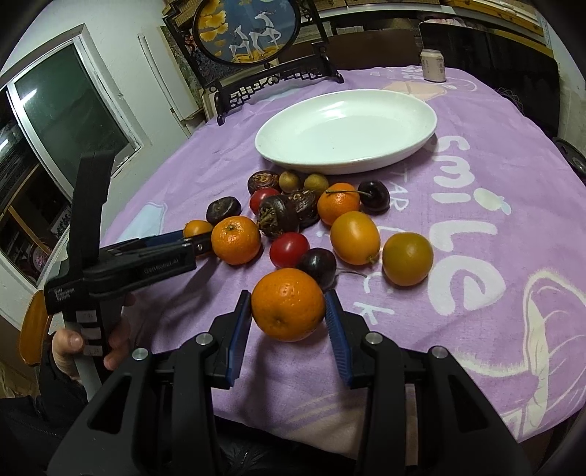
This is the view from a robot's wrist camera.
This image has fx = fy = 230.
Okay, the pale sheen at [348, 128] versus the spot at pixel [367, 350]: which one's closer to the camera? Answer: spot at pixel [367, 350]
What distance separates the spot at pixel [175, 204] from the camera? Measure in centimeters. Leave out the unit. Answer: 31.7
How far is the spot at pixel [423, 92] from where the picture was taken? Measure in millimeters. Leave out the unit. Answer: 334
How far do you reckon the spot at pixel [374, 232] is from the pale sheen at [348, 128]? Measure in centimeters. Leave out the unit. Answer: 21.8
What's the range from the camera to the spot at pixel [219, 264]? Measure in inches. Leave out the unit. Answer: 8.2
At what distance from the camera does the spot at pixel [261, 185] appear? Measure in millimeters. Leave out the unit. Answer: 245
